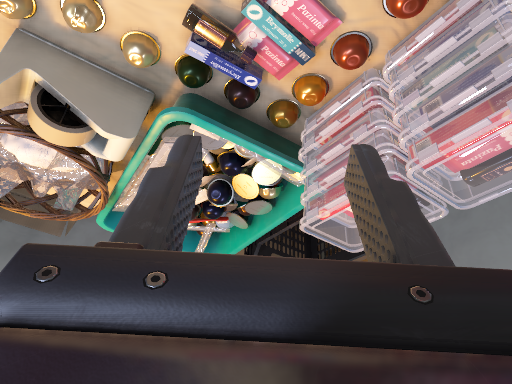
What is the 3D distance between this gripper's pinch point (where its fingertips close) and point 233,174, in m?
0.51

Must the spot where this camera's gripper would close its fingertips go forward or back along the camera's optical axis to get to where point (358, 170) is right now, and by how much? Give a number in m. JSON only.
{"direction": "back", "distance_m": 0.020}

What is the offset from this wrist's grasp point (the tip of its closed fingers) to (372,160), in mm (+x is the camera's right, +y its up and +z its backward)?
(37, -2, 19)

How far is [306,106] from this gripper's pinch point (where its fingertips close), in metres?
0.46

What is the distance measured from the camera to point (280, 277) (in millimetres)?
73

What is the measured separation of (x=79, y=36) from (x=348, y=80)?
1.272 ft

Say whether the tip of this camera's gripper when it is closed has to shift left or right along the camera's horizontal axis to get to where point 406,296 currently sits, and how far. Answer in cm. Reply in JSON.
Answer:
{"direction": "right", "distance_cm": 2.0}

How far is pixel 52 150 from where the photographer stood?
2.057 ft

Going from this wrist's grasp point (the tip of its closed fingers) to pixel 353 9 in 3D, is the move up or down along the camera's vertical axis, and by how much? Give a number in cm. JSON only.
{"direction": "up", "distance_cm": 21.5}

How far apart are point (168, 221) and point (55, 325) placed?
48 mm

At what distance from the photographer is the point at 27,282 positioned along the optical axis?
69 mm

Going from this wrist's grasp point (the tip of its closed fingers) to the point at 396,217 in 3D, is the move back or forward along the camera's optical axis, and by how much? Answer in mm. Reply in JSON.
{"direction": "back", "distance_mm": 50}

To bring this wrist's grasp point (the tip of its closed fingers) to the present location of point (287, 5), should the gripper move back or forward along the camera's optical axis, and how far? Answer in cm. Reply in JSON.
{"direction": "forward", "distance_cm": 28.9}

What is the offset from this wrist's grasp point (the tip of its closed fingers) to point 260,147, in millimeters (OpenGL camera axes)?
(-1, 54, -410)

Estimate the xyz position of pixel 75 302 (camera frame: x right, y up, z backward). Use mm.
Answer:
(-32, -19, -66)

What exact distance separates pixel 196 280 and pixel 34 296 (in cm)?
2.9

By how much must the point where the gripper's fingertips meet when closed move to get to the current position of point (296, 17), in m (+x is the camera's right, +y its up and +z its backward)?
(0.042, 0.202, -0.301)

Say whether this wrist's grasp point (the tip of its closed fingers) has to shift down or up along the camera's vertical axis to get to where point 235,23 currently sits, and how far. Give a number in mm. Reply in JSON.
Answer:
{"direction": "up", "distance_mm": 208}

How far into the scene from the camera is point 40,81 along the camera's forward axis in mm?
503

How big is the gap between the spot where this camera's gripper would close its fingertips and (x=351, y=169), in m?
0.03
